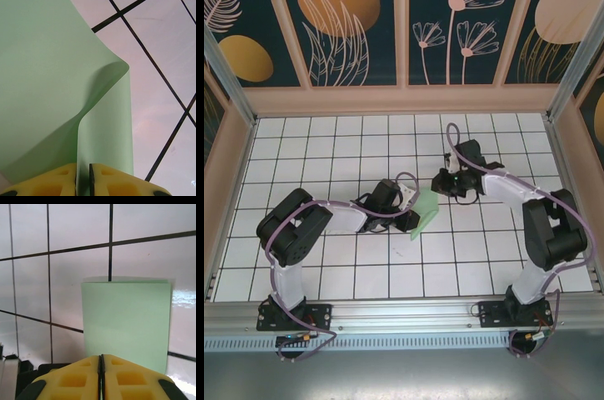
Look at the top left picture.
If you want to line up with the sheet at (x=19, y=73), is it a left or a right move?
left
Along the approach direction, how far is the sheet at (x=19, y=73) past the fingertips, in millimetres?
about 23 mm
